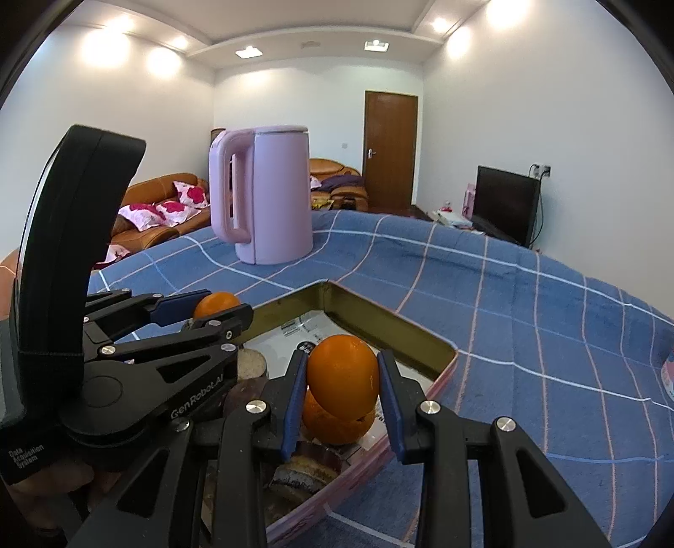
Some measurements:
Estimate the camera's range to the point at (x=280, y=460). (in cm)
6.4 cm
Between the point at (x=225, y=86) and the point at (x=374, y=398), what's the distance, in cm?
506.5 cm
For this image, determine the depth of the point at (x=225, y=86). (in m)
3.096 m
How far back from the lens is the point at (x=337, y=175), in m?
3.441 m
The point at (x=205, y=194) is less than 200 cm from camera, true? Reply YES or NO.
NO
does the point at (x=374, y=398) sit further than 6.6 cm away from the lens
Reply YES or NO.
YES
